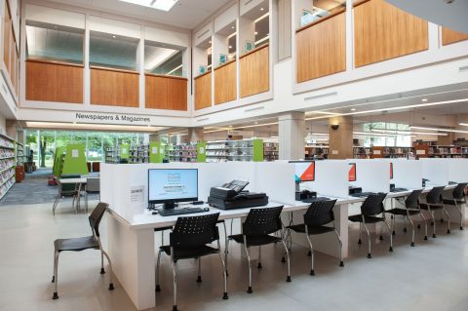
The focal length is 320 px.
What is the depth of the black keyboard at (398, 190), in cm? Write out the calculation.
Edge pixels: (390, 191), (407, 189)
Physical size ≈ 29.6 cm
Size in the image = sqrt((407 - 390)^2 + (191 - 189)^2) = 17 px
Depth = focal length * physical size / size in the image = 320 * 29.6 / 17 = 557.2 cm
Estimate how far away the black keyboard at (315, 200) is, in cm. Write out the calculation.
Edge pixels: (302, 201), (327, 197)
Physical size ≈ 33.9 cm
Size in the image = sqrt((327 - 302)^2 + (201 - 197)^2) = 25 px
Depth = focal length * physical size / size in the image = 320 * 33.9 / 25 = 433.9 cm
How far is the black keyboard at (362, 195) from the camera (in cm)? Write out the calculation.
Edge pixels: (349, 195), (375, 194)
Physical size ≈ 39.0 cm
Size in the image = sqrt((375 - 349)^2 + (195 - 194)^2) = 26 px
Depth = focal length * physical size / size in the image = 320 * 39.0 / 26 = 480.0 cm
